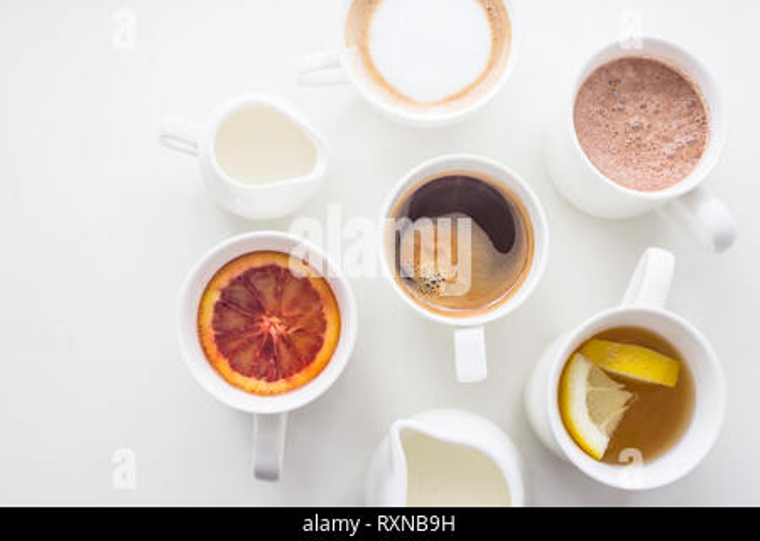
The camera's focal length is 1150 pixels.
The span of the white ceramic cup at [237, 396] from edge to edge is 0.078 metres.
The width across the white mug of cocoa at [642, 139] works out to 0.087 metres.
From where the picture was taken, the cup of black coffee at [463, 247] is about 0.543 metres away.
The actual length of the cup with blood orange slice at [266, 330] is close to 0.112 metres.
